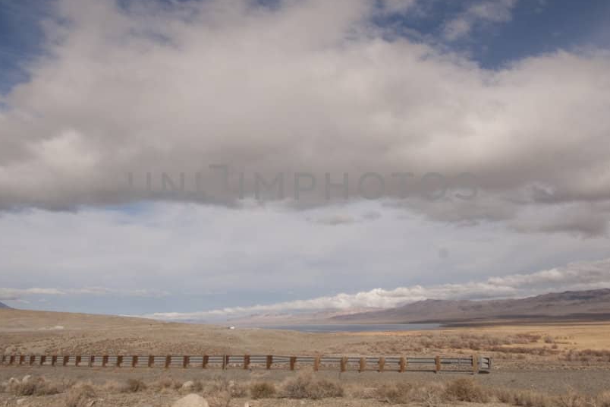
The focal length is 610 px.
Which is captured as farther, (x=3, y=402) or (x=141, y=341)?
(x=141, y=341)

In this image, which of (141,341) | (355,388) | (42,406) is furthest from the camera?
(141,341)

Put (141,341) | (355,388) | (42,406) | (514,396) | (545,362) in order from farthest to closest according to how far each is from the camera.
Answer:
1. (141,341)
2. (545,362)
3. (355,388)
4. (514,396)
5. (42,406)

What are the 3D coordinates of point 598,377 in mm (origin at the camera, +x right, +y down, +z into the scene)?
(13348, 7948, 28385)

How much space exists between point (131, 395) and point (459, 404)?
421 inches

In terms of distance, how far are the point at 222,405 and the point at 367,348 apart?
54212mm

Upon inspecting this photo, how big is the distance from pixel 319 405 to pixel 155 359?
1202 inches

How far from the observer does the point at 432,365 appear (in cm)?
3541

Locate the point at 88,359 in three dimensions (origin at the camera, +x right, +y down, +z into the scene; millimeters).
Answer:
(-16741, 12141, 47765)

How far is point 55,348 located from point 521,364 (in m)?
43.4

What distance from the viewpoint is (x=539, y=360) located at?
144ft

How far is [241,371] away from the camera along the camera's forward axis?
107 feet

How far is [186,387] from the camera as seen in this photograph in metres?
21.4

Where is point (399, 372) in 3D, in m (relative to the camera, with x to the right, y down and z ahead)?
(4.74, 8.55, 31.24)

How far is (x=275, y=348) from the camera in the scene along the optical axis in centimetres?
6563

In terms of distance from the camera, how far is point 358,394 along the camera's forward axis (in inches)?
795

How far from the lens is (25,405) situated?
1610 centimetres

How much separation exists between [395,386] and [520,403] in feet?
14.2

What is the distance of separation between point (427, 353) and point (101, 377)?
3474 centimetres

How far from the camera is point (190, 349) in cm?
5630

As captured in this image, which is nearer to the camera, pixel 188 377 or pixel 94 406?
pixel 94 406

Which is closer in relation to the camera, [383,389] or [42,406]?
[42,406]

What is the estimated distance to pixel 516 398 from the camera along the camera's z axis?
18.5m
